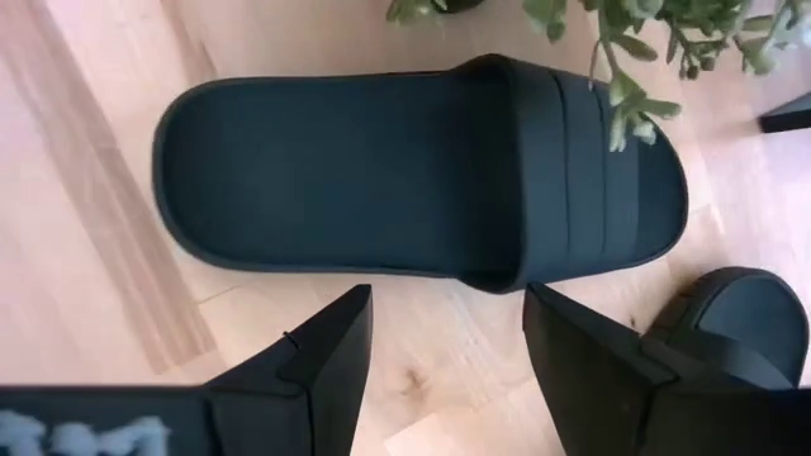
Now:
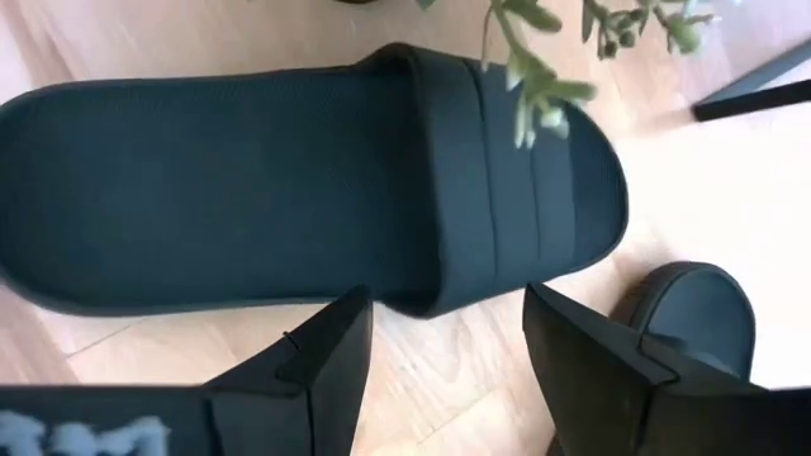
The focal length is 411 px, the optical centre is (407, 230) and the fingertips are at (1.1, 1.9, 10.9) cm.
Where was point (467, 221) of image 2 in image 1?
[542, 212]
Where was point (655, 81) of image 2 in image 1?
[726, 96]
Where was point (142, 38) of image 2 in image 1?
[270, 42]
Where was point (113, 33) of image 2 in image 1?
[248, 38]
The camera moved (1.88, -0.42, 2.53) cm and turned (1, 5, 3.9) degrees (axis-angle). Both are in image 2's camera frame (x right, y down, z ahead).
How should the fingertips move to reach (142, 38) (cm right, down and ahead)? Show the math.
Same point in image 1: (270, 42)
Lens distortion: small
Without the rotation = (270, 42) rotated by (-1, -5, -3.9) degrees = (217, 55)
Shift in x = 217 − 142 = 75 px
Pixels from centre = 217 − 407 = -190 px
Depth = (focal length × move right − pixels from centre × move ahead) / shift = (411 × 1.88 − (-190) × 2.53) / 75 = (772.68 − (-480.7)) / 75 = 1253.38 / 75 = 16.7 cm
Right of the camera ≈ -10.9 cm
Down from the camera ≈ -7.9 cm
Offset = (right, down, depth) − fingertips = (-10.9, -7.9, 16.7) − (1.1, 1.9, 10.9) = (-12.0, -9.8, 5.8) cm
Is that point where the fingertips would close? no
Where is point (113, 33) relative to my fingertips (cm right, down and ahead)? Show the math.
Same point in image 1: (248, 38)
Lens distortion: small
Without the rotation = (248, 38) rotated by (-1, -5, -3.9) degrees = (194, 52)
Shift in x = 194 − 113 = 81 px
Pixels from centre = 194 − 407 = -213 px
Depth = (focal length × move right − pixels from centre × move ahead) / shift = (411 × 1.88 − (-213) × 2.53) / 81 = (772.68 − (-538.89)) / 81 = 1311.57 / 81 = 16.2 cm
Right of the camera ≈ -11.8 cm
Down from the camera ≈ -7.9 cm
Offset = (right, down, depth) − fingertips = (-11.8, -7.9, 16.2) − (1.1, 1.9, 10.9) = (-12.9, -9.8, 5.3) cm
Is that point where the fingertips would close? no
